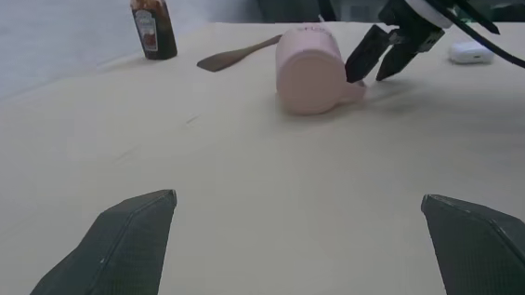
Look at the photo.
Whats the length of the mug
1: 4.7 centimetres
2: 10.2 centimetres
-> 2
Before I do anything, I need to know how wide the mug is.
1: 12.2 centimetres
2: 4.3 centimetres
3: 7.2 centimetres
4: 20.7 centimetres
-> 3
